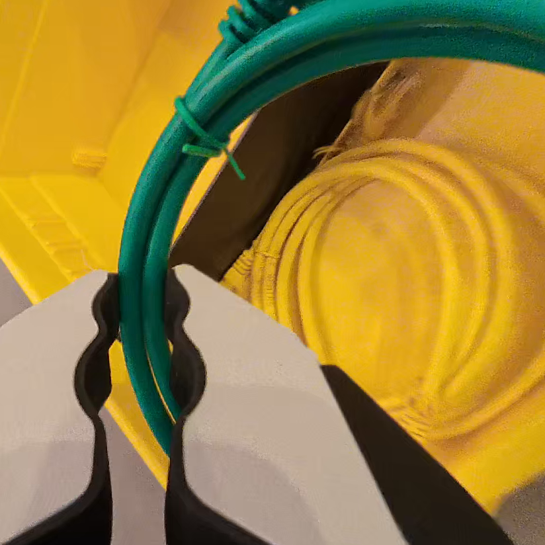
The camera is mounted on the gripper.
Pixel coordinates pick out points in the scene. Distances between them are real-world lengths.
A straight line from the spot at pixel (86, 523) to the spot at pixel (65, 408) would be 2 cm long.
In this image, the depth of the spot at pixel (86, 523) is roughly 6 cm.
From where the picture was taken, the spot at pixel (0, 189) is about 29 cm away.
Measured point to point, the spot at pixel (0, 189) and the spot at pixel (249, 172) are 16 cm apart.
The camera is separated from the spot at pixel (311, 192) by 26 cm.
